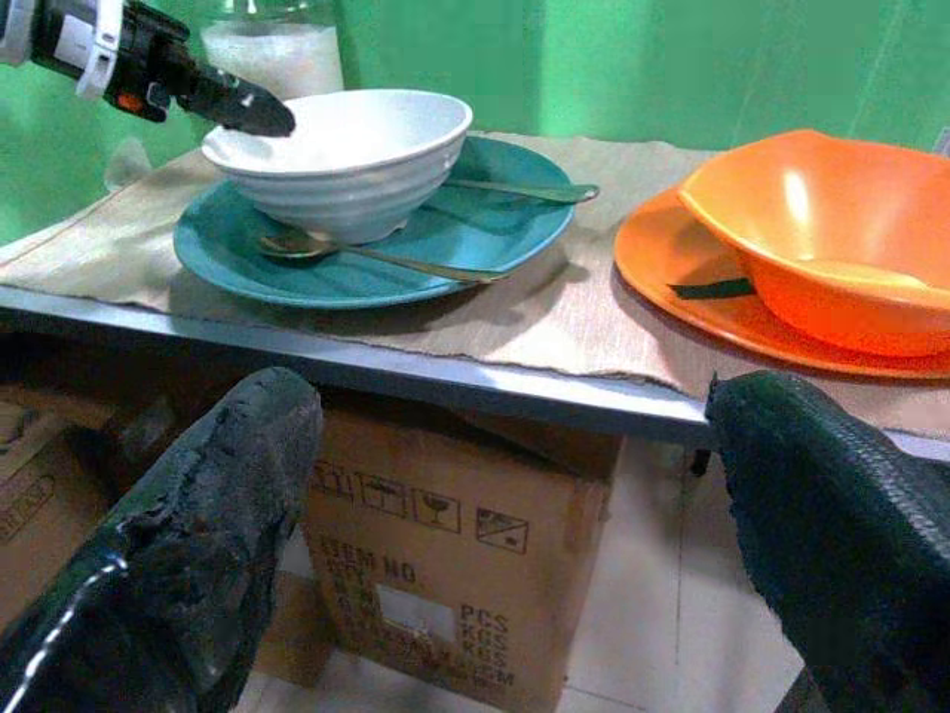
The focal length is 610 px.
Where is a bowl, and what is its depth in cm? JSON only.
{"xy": [388, 137], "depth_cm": 41.3}
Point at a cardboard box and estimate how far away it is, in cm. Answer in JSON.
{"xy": [453, 541], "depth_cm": 57.1}
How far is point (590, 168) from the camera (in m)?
0.485
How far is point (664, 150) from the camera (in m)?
0.507
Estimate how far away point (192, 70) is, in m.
0.326
